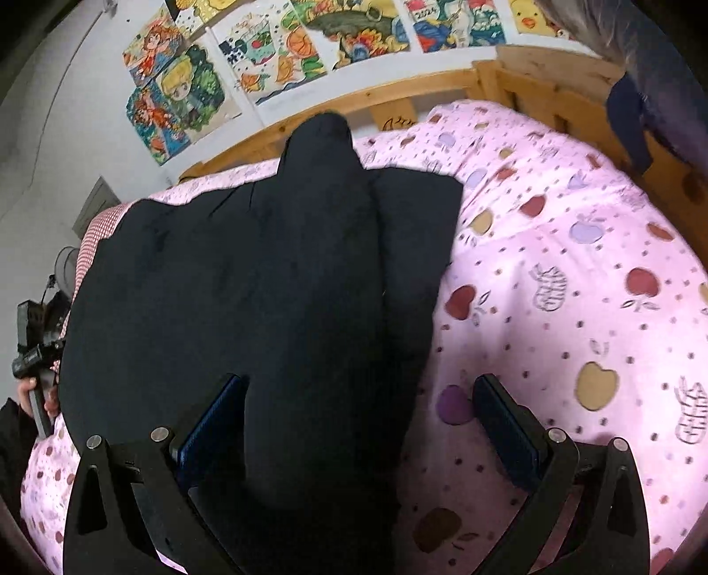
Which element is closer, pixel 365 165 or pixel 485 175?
pixel 485 175

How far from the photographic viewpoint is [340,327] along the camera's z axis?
0.108m

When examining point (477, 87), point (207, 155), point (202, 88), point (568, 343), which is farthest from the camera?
point (207, 155)

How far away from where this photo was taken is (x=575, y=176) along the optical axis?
120 mm

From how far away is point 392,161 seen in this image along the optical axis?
239 millimetres

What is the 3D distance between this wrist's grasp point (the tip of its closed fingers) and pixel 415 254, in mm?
67

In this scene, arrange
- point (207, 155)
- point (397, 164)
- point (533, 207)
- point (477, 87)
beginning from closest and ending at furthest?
point (533, 207) → point (397, 164) → point (477, 87) → point (207, 155)

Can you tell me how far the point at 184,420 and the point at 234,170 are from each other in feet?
1.516

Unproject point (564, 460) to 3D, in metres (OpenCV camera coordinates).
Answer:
(0.056, 0.043, 0.047)

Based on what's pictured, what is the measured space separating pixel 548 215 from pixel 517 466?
124 mm

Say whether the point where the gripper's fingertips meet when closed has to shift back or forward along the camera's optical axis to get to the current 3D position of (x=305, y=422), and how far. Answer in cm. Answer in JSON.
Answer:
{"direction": "back", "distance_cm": 4.1}

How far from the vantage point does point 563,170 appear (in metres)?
0.127

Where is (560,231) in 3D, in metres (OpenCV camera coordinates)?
(0.103, -0.034, 0.107)

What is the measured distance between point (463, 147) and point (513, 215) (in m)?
0.105

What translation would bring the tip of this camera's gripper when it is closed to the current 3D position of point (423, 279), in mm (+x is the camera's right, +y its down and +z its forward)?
(32, -46, 2)

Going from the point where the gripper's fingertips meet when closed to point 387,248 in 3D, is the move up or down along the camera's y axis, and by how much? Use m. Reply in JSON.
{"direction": "up", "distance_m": 0.063}

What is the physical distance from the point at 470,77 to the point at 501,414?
77.2cm

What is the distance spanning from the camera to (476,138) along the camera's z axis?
7.67 inches

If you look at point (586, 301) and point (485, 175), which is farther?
point (485, 175)

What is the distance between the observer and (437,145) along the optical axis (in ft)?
0.711

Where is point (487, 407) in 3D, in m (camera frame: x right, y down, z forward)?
(0.047, 0.039, 0.085)

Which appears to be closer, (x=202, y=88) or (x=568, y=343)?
(x=568, y=343)

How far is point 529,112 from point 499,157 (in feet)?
1.484

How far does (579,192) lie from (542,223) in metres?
0.042

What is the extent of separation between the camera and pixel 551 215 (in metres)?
0.116

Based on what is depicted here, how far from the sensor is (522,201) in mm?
131

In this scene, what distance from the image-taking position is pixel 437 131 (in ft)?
0.751
